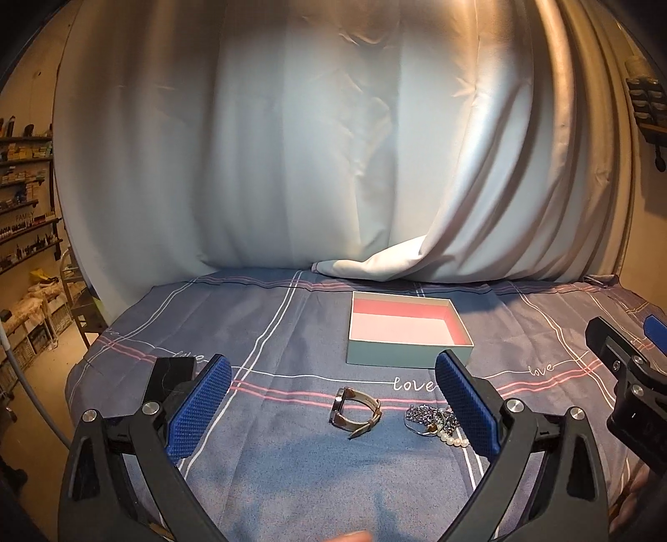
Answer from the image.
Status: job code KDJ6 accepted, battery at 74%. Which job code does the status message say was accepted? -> The accepted job code is KDJ6.
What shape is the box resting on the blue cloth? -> The box is rectangular.
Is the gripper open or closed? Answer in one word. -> Open
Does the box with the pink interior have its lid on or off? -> Lid off, open on top
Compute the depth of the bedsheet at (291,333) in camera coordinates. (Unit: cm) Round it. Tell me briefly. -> The bedsheet at (291,333) sits about 45 centimeters away.
